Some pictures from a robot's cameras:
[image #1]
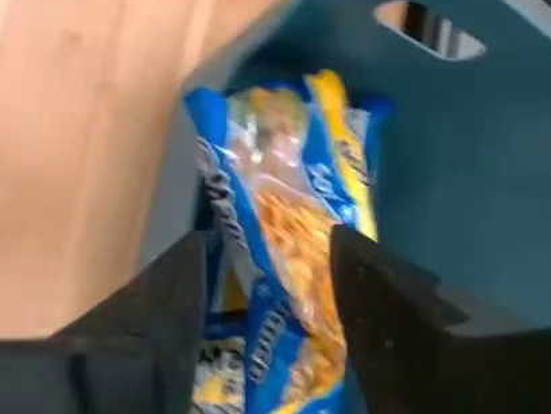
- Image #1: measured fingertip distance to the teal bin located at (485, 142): 18.4 centimeters
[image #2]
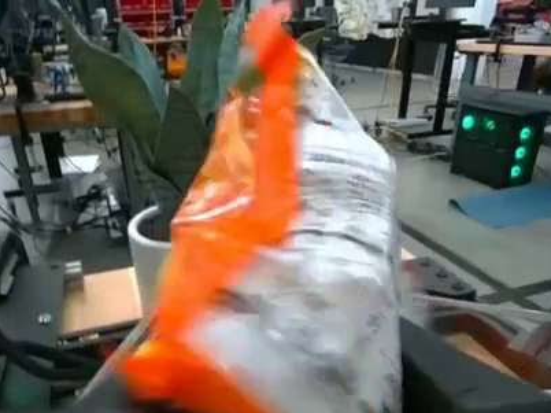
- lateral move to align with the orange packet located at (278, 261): left 0.4 centimeters
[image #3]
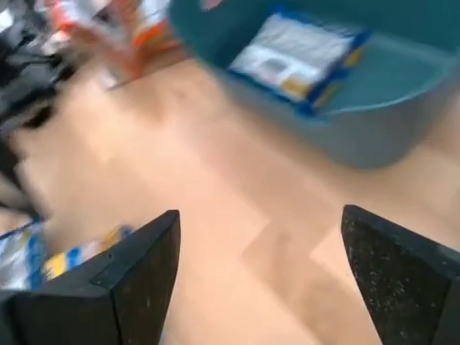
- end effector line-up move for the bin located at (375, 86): right 13.7 centimeters, up 2.7 centimeters
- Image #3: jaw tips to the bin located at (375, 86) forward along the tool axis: 23.5 centimeters
